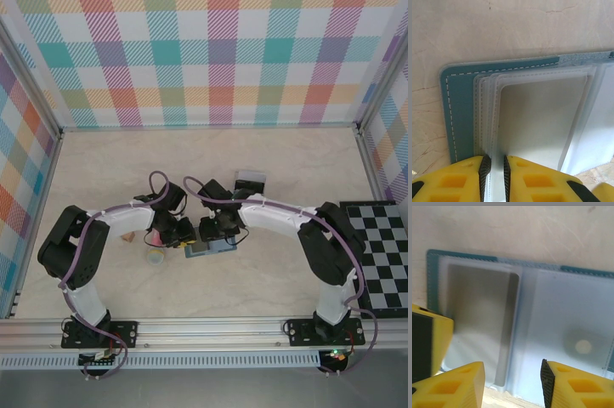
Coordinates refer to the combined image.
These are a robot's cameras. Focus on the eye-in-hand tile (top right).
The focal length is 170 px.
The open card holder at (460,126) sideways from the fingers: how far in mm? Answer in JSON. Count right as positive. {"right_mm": -16}
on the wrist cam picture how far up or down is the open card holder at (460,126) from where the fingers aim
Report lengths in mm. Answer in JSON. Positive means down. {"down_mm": -28}
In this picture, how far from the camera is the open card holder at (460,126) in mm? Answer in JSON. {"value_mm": 78}
